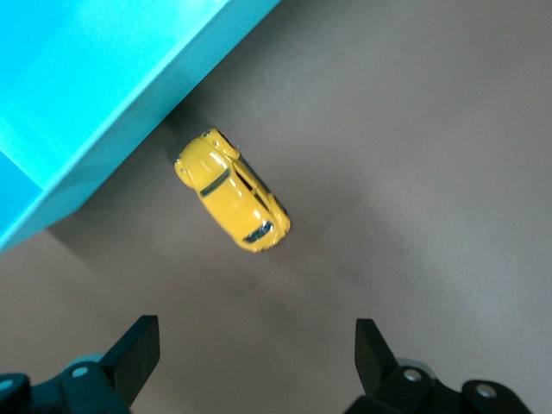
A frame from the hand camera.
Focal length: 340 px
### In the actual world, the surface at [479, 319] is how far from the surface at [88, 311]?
36.9 cm

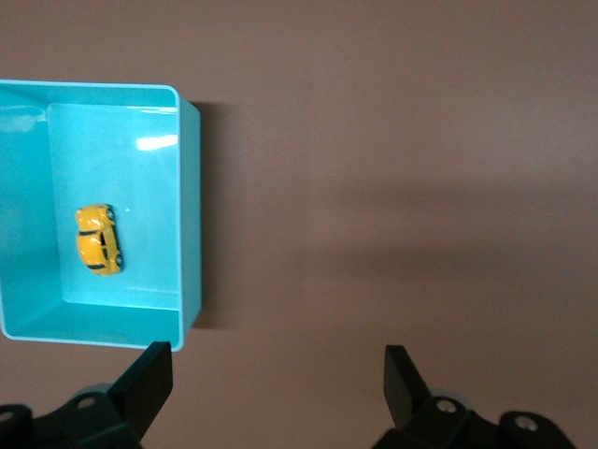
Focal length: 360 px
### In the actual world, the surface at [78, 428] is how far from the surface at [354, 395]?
53.7 cm

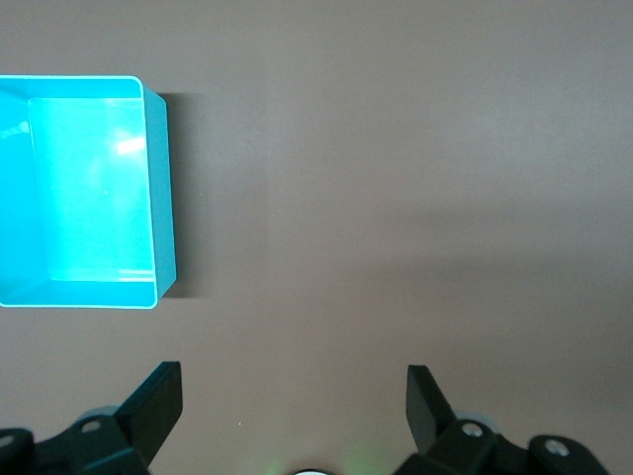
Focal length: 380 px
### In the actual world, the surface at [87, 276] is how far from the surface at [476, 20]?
75.4 cm

